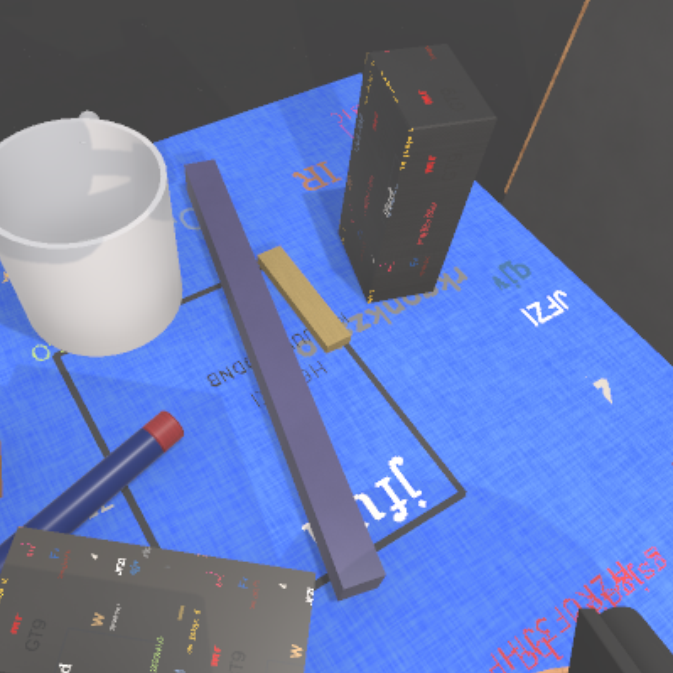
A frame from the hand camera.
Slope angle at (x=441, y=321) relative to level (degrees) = 0
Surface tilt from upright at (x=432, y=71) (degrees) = 90
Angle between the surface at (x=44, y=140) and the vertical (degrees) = 0
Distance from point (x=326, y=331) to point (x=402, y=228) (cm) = 7
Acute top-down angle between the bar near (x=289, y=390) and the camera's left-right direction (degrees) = 69
